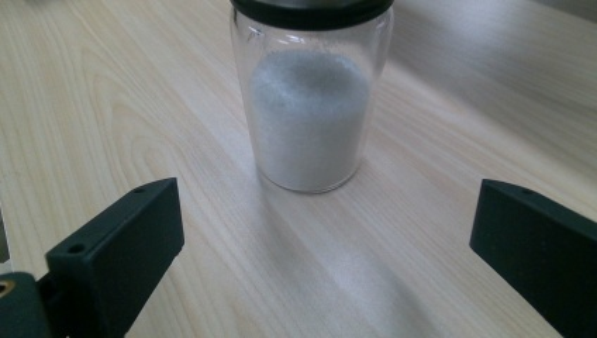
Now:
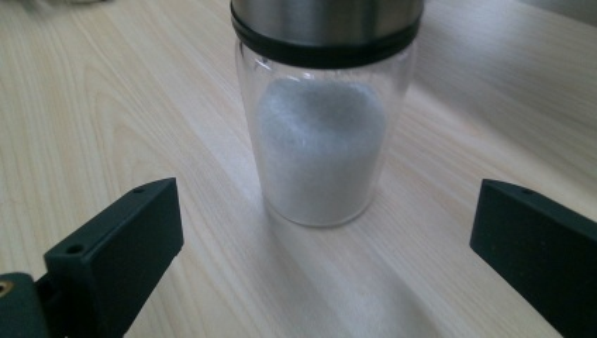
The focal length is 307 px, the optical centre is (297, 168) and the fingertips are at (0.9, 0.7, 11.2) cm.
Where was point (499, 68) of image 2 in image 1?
[480, 51]
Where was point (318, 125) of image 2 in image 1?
[306, 90]
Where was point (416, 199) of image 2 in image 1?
[399, 168]
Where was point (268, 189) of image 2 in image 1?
[260, 155]
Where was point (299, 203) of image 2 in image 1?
[289, 167]
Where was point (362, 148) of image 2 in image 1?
[347, 110]
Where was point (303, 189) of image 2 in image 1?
[293, 152]
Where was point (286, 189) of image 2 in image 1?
[277, 153]
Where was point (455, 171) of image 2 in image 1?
[436, 143]
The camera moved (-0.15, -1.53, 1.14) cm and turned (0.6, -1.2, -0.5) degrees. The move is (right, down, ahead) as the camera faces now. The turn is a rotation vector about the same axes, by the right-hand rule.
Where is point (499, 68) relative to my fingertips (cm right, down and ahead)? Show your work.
Same point in image 1: (480, 51)
Lens distortion: small
Corrected for the turn = (480, 51) rotated by (-0.6, 1.2, 0.5) degrees = (489, 55)
Disparity in y = 55 - 68 = -13 px
Pixels from centre = 55 - 168 = -113 px
Depth = (focal length * move down - pixels from centre * move ahead) / disparity = (307 * (-1.53) - (-113) * 1.14) / (-13) = (-469.71 - (-128.82)) / (-13) = -340.89 / (-13) = 26.2 cm
Right of the camera ≈ 17.4 cm
Down from the camera ≈ -8.7 cm
From the fingertips = (right, down, depth) - fingertips = (17.4, -8.7, 26.2) - (0.9, 0.7, 11.2) = (16.5, -9.4, 15.0) cm
Between the fingers? no
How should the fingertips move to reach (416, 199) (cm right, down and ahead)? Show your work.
Same point in image 1: (399, 168)
Lens distortion: small
Corrected for the turn = (399, 168) rotated by (-0.6, 1.2, 0.5) degrees = (406, 172)
Disparity in y = 172 - 199 = -27 px
Pixels from centre = 172 - 168 = 4 px
Depth = (focal length * move down - pixels from centre * move ahead) / disparity = (307 * (-1.53) - 4 * 1.14) / (-27) = (-469.71 - 4.56) / (-27) = -474.27 / (-27) = 17.6 cm
Right of the camera = (x - centre x) * depth / focal length = (416 - 297) * 17.6 / 307 = 6.8 cm
Down from the camera = (y - centre y) * depth / focal length = (199 - 168) * 17.6 / 307 = 1.8 cm
From the fingertips = (right, down, depth) - fingertips = (6.8, 1.8, 17.6) - (0.9, 0.7, 11.2) = (5.9, 1.1, 6.4) cm
Between the fingers? no
